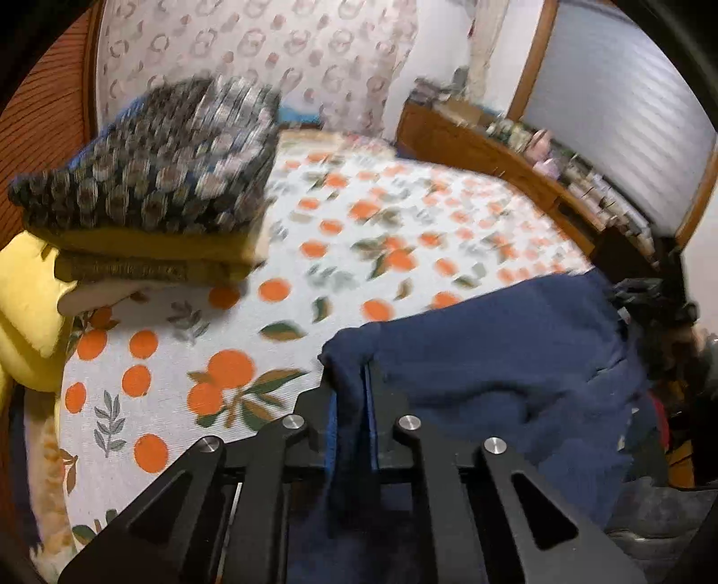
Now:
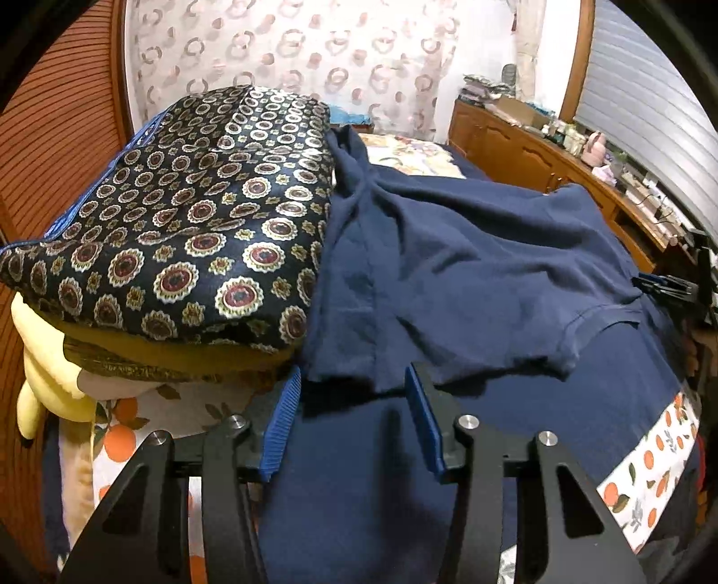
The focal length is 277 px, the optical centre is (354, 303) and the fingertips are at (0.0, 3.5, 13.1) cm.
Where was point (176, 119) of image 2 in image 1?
[154, 100]
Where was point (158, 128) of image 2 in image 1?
[139, 106]
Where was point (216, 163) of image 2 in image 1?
[191, 131]
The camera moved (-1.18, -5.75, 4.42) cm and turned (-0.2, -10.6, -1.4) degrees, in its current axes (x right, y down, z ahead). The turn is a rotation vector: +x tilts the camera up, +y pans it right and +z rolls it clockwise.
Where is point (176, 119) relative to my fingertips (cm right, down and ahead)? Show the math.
Match in image 1: (154, 100)
Lens distortion: too large to triangulate
Depth ≈ 17.3 cm
Right of the camera ≈ -16.4 cm
Down from the camera ≈ -17.0 cm
From the fingertips = (right, down, depth) - fingertips = (-16.4, -17.0, 17.3) - (0.0, 3.5, 13.1) = (-16.4, -20.5, 4.2) cm
Between the fingers? no
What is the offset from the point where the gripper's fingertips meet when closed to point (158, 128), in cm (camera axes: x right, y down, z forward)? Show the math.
Match in image 1: (139, 106)
Lens distortion: too large to triangulate
Depth ≈ 16.7 cm
Right of the camera ≈ -18.0 cm
Down from the camera ≈ -16.1 cm
From the fingertips = (right, down, depth) - fingertips = (-18.0, -16.1, 16.7) - (0.0, 3.5, 13.1) = (-18.0, -19.6, 3.6) cm
Between the fingers? no
